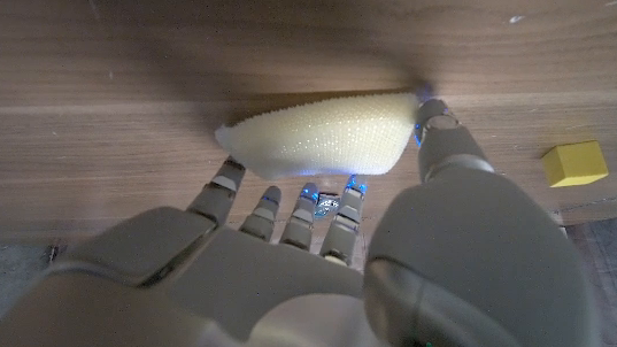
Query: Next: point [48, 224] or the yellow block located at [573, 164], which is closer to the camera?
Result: the yellow block located at [573, 164]
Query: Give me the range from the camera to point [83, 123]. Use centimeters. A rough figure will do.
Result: 16 centimeters
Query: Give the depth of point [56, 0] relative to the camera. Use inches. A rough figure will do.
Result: 3 inches
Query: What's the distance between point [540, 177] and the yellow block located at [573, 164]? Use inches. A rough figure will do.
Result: 4 inches
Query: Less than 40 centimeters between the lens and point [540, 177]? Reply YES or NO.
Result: YES
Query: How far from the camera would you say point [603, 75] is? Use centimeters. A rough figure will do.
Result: 12 centimeters
